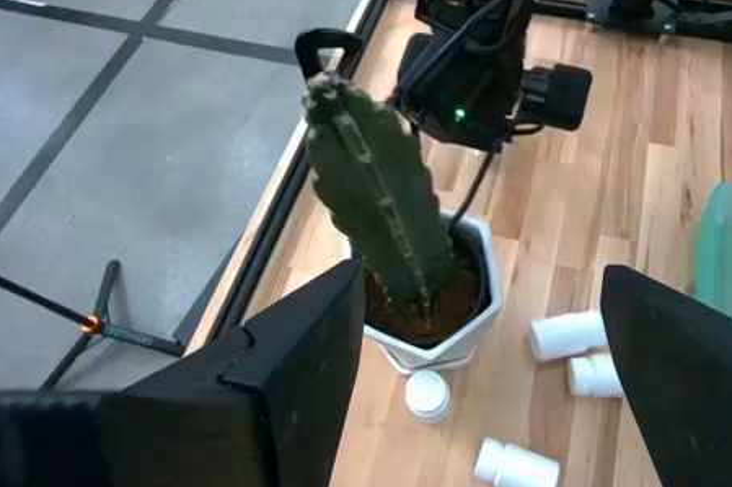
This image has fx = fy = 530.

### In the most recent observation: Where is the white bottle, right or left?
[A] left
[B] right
[B]

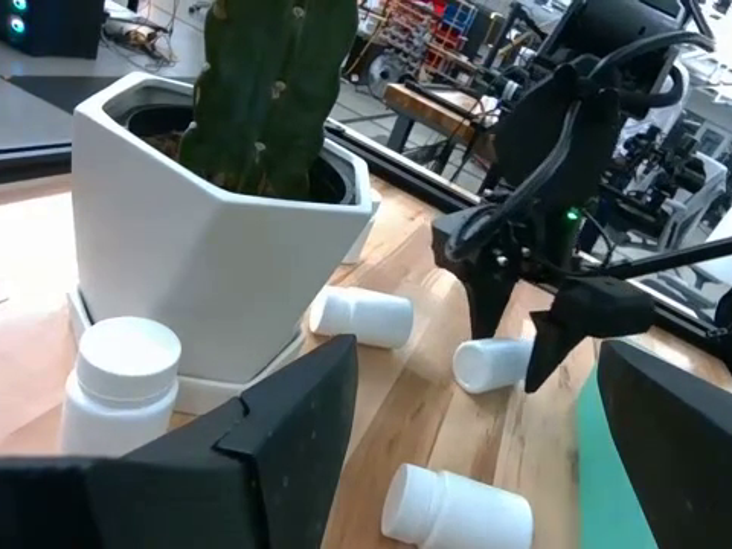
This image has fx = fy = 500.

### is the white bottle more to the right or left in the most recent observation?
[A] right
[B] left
[B]

